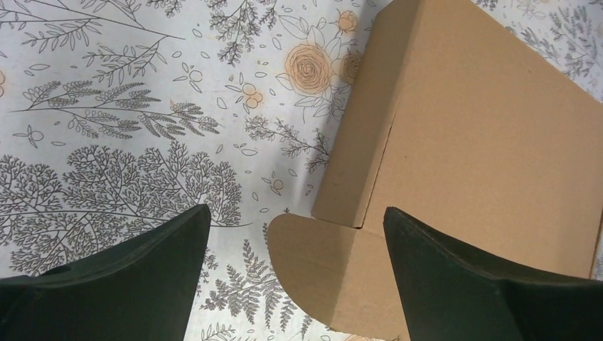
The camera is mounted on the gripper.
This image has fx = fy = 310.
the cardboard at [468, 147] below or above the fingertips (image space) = above
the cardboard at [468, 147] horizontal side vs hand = right
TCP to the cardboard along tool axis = 3 in
